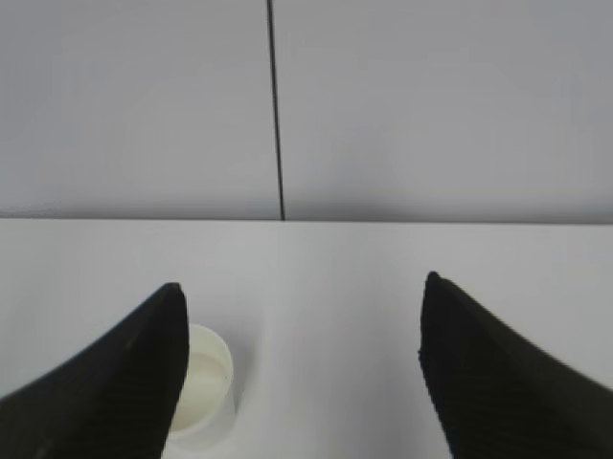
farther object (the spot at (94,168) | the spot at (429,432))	The spot at (94,168)
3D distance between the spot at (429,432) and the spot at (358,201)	0.24 m
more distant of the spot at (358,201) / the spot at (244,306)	The spot at (358,201)
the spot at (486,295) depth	0.44 m
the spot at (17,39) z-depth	0.36 m
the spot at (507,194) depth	0.51 m
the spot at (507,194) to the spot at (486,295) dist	0.13 m
